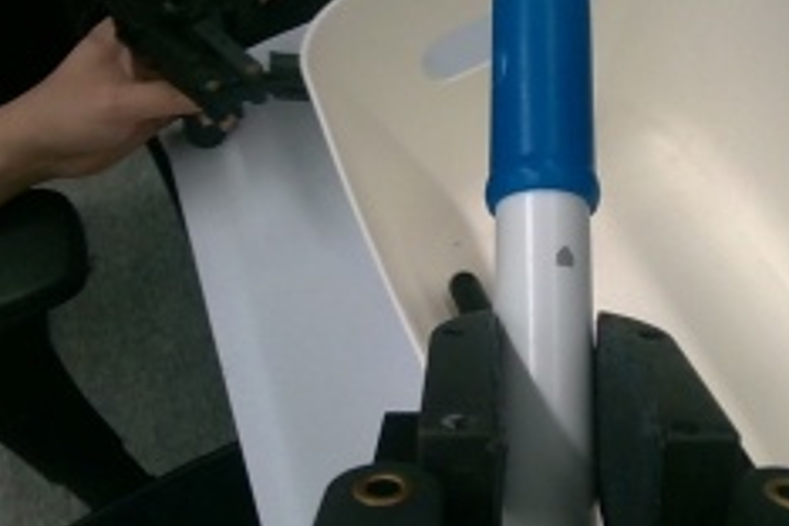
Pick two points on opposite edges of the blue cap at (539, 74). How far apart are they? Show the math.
Actual size ≈ 1.5 cm
Edge pixels: (493, 76), (587, 73)
Size in pixels = √((587 − 493)² + (76 − 73)²) = 94 px
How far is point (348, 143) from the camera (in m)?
0.281
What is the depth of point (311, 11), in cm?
49.1
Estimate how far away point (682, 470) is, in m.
0.071
